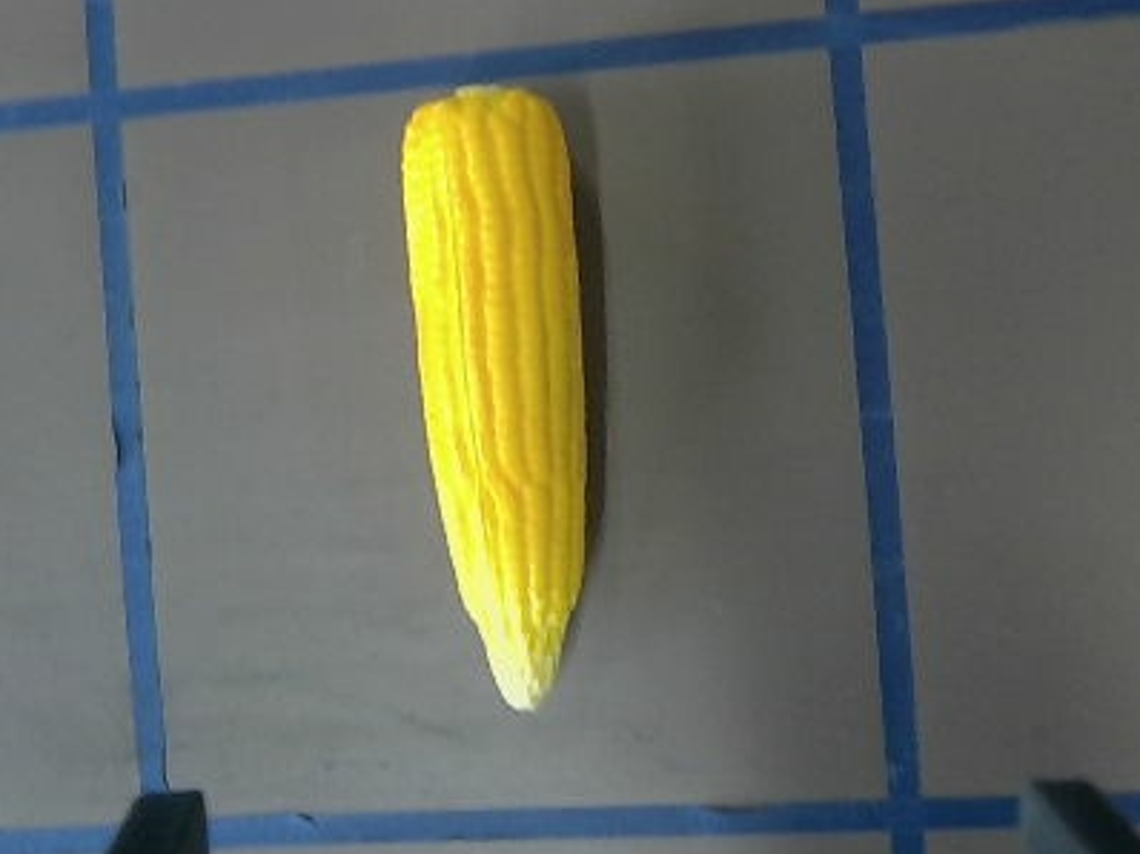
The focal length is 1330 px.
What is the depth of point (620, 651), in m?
0.421
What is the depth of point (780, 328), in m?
0.412
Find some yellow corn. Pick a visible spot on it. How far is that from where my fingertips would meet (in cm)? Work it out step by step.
Where the fingertips would meet: pixel (602, 816), depth: about 16.0 cm
Yellow corn: pixel (488, 222), depth: about 38.5 cm
Ahead = object depth - fingertip depth = 38.5 - 16.0 = 22.5 cm
Right of the fingertips: about -1.7 cm
Down from the fingertips: about -9.1 cm
Distance = sqrt(ahead^2 + right^2 + down^2) = sqrt(22.5^2 + (-1.7)^2 + (-9.1)^2) = 24.3 cm
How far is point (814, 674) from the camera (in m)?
0.413
